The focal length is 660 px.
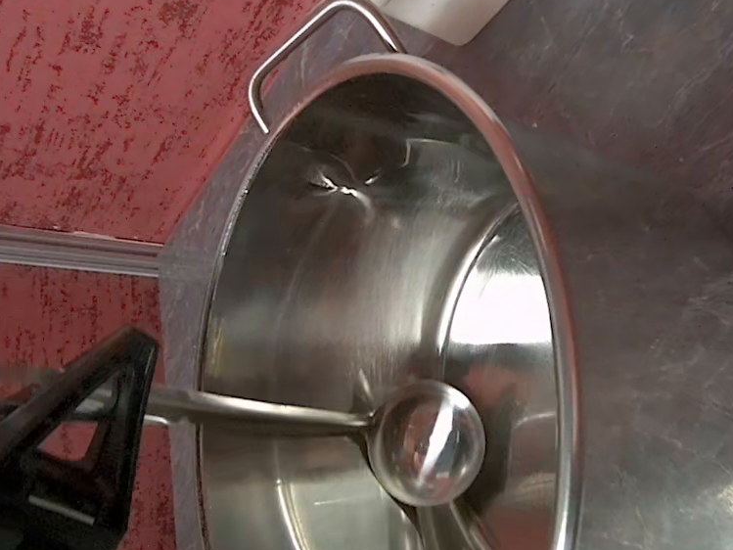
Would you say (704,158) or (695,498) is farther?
(704,158)

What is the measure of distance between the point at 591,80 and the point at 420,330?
18.0 cm

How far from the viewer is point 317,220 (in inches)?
14.87

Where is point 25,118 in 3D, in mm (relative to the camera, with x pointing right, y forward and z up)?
(-355, 793, 157)

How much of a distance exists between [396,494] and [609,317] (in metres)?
0.236

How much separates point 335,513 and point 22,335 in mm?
674

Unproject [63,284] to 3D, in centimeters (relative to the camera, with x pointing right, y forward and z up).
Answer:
(-39.2, 97.9, -1.1)

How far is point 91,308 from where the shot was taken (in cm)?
98.2

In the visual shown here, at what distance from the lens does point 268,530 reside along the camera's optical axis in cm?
36.7

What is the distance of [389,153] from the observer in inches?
13.62

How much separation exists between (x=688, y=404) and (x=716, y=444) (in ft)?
0.090

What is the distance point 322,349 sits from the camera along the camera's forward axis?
1.333ft

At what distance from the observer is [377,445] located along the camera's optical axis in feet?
1.305

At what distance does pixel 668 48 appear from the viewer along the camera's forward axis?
336mm

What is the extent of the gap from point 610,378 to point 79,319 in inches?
35.46

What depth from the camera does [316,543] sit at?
37.4 cm

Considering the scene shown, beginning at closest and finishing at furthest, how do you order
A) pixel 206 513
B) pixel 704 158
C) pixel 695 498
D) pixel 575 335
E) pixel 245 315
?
pixel 575 335, pixel 695 498, pixel 704 158, pixel 206 513, pixel 245 315

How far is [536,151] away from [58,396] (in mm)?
208

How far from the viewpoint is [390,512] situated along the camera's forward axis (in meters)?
0.398

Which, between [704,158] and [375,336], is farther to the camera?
[375,336]

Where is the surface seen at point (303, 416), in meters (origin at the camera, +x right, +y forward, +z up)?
(-0.031, 0.381, -0.073)

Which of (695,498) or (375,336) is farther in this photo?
(375,336)

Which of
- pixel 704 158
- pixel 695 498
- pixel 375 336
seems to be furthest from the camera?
pixel 375 336
